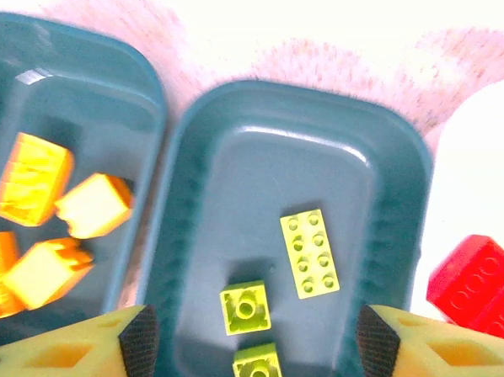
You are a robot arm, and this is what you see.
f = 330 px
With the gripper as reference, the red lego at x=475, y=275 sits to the right.
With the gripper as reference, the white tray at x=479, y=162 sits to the right.
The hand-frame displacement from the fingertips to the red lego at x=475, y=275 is 15.7 cm right, 7.9 cm down and 11.7 cm forward.
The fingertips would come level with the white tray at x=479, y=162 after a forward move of 17.7 cm.
